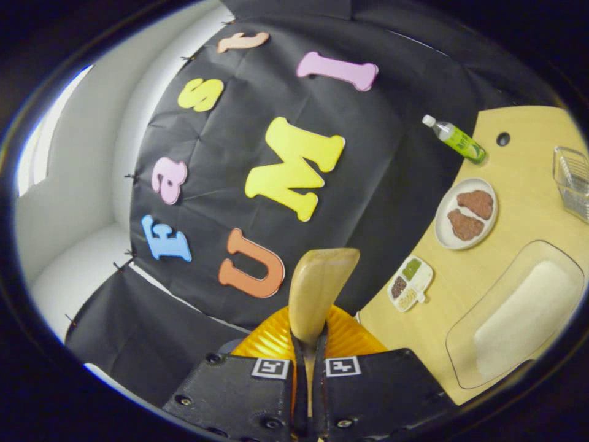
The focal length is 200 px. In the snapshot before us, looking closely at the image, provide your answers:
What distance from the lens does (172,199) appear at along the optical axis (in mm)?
821

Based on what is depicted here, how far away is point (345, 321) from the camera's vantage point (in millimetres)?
103

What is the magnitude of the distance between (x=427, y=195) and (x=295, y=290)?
2.443ft

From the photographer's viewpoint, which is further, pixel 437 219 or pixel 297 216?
pixel 297 216

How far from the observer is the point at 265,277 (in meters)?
0.807

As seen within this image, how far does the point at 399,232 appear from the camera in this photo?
67.2 centimetres

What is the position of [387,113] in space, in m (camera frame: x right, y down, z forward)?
(0.340, -0.461, 0.575)

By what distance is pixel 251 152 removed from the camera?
2.363ft

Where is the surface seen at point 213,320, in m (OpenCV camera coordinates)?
(-0.429, 0.585, 0.847)

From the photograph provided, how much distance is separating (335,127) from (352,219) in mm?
394

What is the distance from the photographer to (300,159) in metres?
0.691

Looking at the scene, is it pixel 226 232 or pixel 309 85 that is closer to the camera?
pixel 309 85

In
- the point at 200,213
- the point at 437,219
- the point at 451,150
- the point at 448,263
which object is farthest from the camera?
the point at 200,213

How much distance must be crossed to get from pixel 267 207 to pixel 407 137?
2.047 feet

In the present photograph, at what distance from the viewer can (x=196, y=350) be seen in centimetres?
67.0

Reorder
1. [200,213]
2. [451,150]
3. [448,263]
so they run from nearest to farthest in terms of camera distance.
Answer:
[448,263]
[451,150]
[200,213]

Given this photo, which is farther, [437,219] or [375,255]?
[375,255]

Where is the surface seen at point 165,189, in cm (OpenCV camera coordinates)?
(-63.8, -17.6, 81.7)

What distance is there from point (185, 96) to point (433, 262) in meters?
1.306

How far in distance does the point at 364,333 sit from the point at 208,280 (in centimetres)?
93.7

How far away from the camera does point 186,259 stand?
872 mm

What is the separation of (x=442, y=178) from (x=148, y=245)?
4.901 ft

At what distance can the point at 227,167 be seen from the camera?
0.746 m
